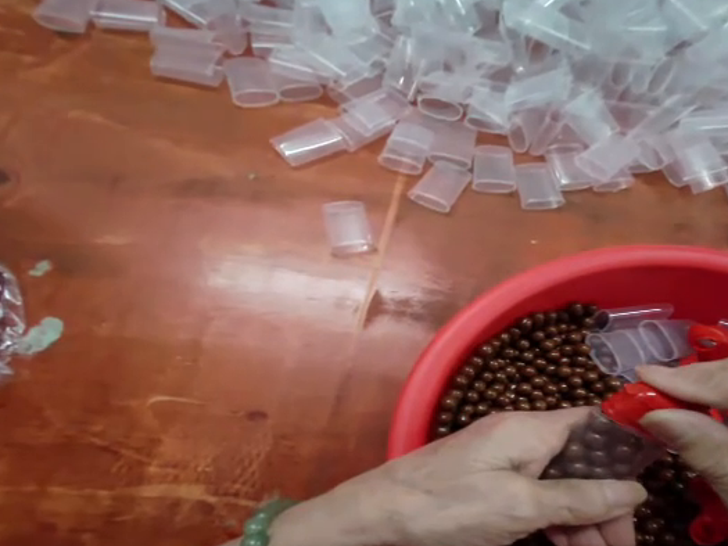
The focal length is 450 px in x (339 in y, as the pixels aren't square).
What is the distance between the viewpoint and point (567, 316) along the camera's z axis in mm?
292

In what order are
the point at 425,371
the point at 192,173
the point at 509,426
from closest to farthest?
1. the point at 509,426
2. the point at 425,371
3. the point at 192,173

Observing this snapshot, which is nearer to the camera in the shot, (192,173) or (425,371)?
(425,371)

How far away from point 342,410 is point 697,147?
0.43 metres

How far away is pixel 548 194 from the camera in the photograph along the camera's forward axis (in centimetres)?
39.4

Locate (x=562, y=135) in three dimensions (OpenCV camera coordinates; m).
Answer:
(0.180, -0.161, 0.417)

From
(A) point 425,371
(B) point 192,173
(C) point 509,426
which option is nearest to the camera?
(C) point 509,426

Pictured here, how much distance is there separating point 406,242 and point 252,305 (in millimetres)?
140

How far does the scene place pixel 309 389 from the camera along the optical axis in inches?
12.89

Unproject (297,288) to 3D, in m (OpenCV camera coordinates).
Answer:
(-0.051, 0.019, 0.368)

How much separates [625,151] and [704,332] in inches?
9.50

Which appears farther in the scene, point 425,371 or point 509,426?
point 425,371

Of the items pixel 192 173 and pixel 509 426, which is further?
pixel 192 173

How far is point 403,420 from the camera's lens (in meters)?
0.21

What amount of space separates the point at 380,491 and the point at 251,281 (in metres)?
0.26

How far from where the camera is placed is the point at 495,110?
42.1 cm

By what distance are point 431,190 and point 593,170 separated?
0.15m

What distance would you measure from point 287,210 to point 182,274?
10.7cm

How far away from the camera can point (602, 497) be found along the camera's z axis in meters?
0.14

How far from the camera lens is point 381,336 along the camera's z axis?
345mm

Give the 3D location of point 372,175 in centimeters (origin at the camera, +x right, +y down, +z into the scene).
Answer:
(1.1, -10.7, 41.8)

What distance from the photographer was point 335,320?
1.159 feet

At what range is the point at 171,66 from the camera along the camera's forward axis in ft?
1.50
